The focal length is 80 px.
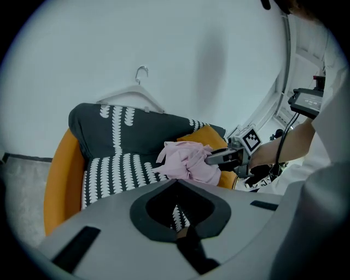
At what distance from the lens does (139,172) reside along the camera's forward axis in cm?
44.4

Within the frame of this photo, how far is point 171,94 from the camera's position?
454mm

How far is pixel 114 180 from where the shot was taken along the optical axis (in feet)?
1.160

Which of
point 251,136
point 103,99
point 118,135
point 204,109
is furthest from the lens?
point 204,109

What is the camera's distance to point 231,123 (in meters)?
1.039

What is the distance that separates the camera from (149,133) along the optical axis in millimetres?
494

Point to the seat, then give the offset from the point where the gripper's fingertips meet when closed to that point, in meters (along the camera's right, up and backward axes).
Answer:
[120, 169], offset (-0.322, -0.117, -0.301)

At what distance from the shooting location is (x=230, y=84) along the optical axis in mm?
544

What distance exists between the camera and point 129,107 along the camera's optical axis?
39.3 cm

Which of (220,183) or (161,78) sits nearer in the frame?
(161,78)

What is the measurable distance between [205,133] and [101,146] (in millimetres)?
717

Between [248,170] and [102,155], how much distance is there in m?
0.701

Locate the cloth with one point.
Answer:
(188, 159)

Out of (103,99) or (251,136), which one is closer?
(251,136)

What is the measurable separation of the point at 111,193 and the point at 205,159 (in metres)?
0.447

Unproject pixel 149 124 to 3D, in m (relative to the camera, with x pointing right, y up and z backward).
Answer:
(-0.151, 0.094, -0.472)

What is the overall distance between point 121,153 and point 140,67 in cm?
50.2

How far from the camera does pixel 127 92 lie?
34.2 cm

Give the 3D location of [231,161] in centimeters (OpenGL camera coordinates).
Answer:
(17.5, -6.6, -22.3)
